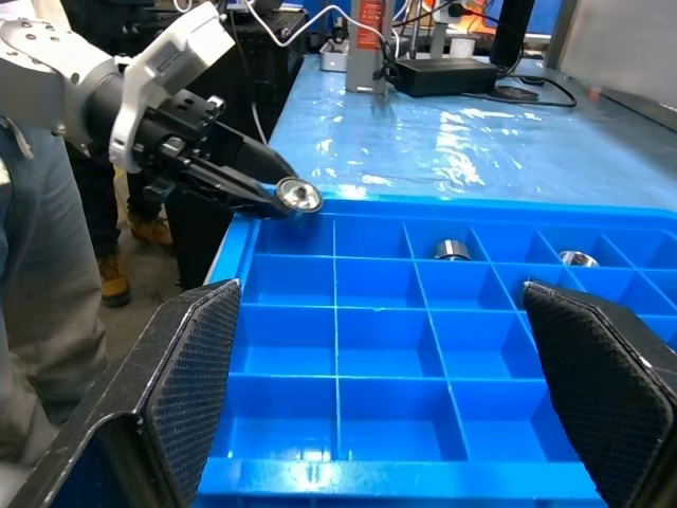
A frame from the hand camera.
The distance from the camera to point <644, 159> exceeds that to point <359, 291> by 332mm.
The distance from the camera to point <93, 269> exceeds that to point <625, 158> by 95mm.
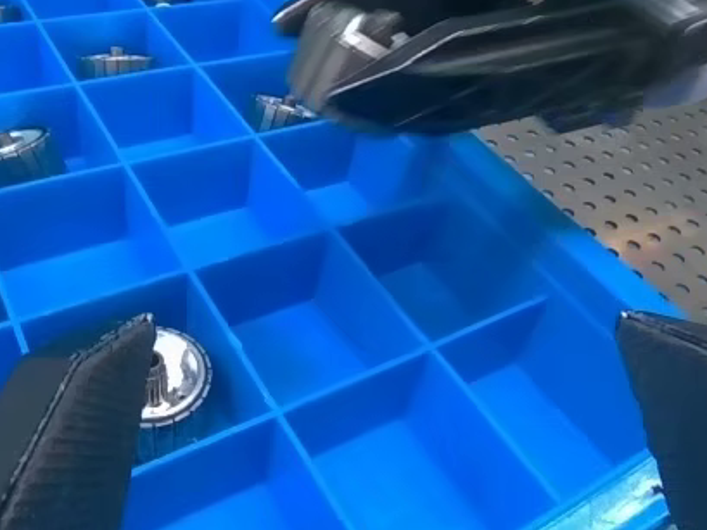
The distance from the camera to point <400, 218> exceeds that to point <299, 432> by 58mm.
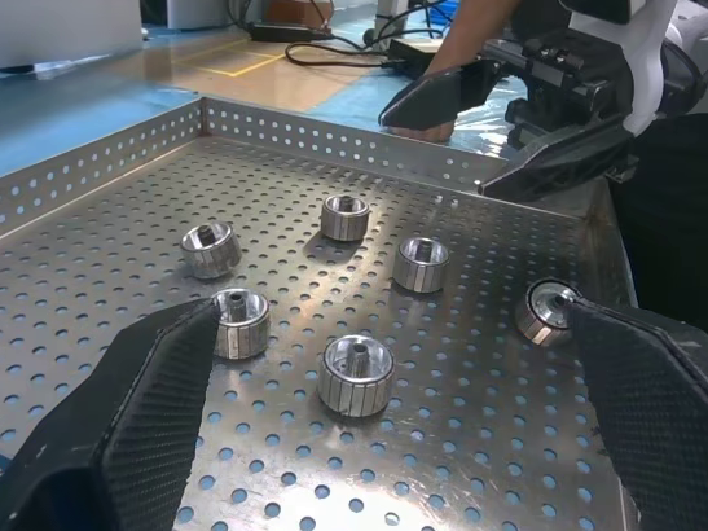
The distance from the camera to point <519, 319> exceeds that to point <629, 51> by 53mm.
